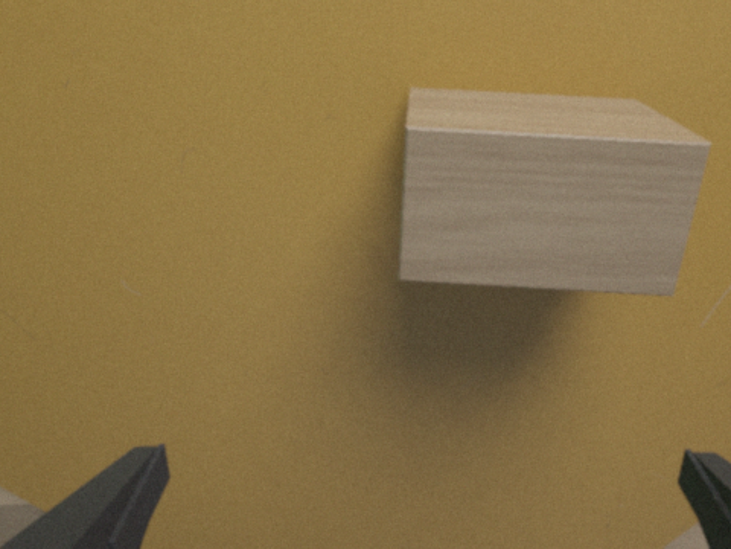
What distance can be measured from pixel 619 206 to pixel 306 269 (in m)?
0.102

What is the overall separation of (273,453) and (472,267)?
12.9 cm

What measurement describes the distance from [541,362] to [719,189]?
0.248 feet

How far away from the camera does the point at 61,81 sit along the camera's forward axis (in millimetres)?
188

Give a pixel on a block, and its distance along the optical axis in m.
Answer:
[545, 192], 0.135 m

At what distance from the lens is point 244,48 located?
0.590 ft

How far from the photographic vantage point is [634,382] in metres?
0.213

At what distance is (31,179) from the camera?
201 mm

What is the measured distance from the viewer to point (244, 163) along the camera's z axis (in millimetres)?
194

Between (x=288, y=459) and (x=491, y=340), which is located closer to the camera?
(x=491, y=340)

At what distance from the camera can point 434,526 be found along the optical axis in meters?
0.247

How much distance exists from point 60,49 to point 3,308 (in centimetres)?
9.0

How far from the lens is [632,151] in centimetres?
13.0

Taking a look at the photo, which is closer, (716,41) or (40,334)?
(716,41)

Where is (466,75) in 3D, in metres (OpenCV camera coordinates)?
(0.028, -0.055, 0.178)

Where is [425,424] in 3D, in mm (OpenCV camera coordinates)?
(21, 53, 227)

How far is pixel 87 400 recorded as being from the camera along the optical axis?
0.769 ft

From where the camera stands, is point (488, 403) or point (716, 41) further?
point (488, 403)
